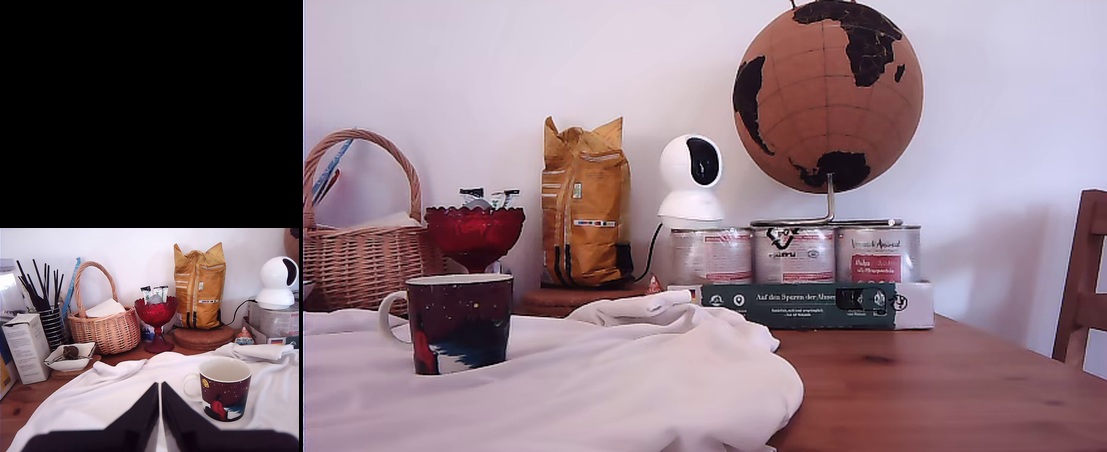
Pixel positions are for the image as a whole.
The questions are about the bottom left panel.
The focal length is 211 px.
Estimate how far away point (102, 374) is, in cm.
49.5
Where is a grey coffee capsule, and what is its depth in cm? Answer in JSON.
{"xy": [154, 299], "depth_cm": 60.0}
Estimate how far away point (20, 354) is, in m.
0.488
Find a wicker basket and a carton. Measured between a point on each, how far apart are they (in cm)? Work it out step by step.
Wicker basket: at (104, 328), depth ≈ 57.2 cm
Carton: at (26, 346), depth ≈ 48.5 cm
Offset across the image ≈ 16.5 cm
Depth offset = 57.2 - 48.5 = 8.7 cm
Straight-line distance = sqrt(offset across the image^2 + depth offset^2) = sqrt(16.5^2 + 8.7^2) = 18.7 cm
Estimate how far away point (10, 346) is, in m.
0.476
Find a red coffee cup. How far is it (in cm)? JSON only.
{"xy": [226, 391], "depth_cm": 31.2}
